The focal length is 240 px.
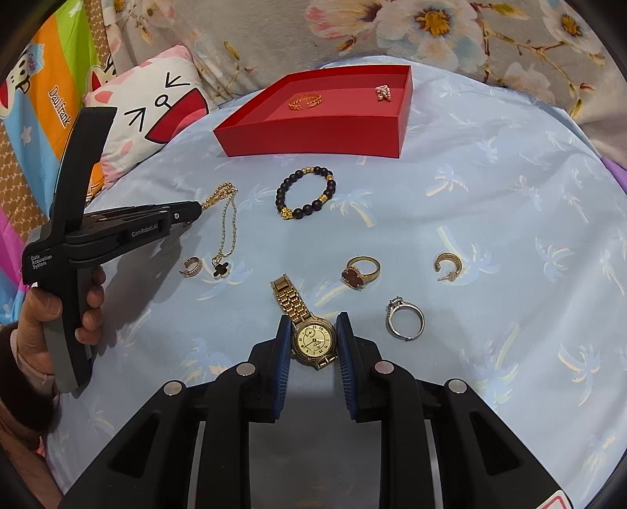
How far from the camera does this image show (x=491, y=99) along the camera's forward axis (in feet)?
0.82

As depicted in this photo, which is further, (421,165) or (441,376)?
(421,165)

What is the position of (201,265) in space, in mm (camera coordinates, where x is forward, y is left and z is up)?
(180, 91, -2)

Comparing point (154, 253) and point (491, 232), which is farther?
point (154, 253)

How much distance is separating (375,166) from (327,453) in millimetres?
232

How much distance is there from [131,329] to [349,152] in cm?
27.1

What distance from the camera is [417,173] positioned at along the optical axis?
20.3 centimetres

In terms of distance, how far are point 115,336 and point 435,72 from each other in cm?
59.8

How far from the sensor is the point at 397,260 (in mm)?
147

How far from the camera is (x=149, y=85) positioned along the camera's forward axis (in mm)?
388

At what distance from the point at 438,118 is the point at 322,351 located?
337 mm

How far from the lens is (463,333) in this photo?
0.11 meters

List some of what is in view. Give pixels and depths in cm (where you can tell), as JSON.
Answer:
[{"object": "band", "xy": [290, 300]}, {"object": "gold watch", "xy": [314, 339], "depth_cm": 11.6}]

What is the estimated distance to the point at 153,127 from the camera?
436 millimetres

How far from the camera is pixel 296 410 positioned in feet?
0.34

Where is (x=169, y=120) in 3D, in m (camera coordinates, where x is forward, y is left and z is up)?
(0.452, 0.366, 0.361)

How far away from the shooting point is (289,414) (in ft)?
0.34

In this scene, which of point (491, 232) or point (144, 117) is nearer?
point (491, 232)
